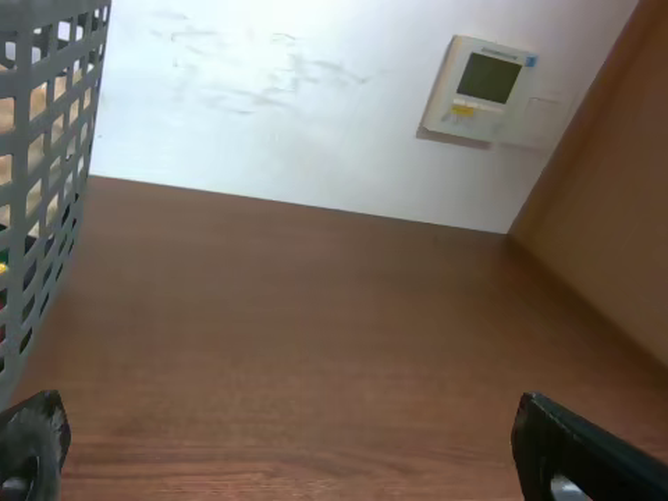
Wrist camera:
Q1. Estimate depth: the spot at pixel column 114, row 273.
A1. ~39.0 centimeters

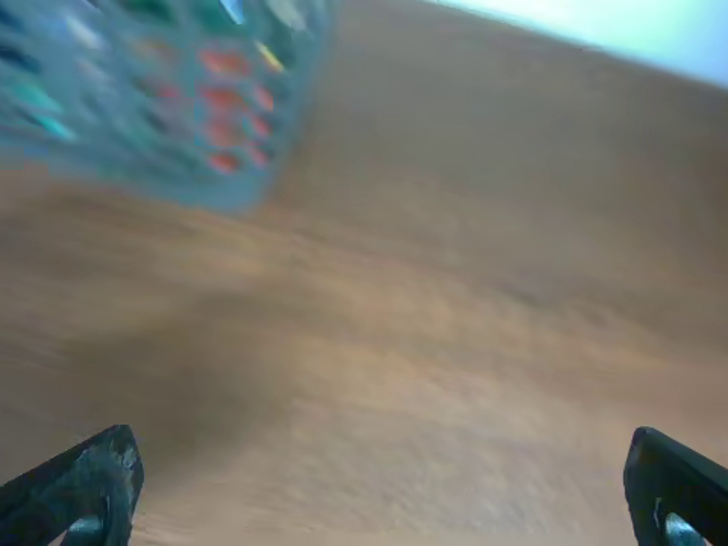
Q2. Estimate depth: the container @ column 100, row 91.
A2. ~25.4 centimeters

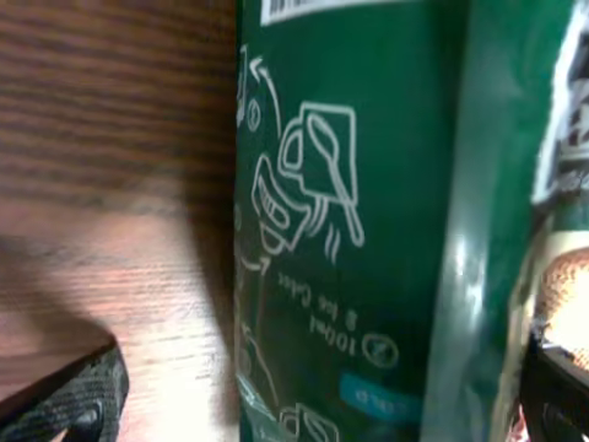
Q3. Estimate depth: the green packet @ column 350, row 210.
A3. ~5.8 centimeters

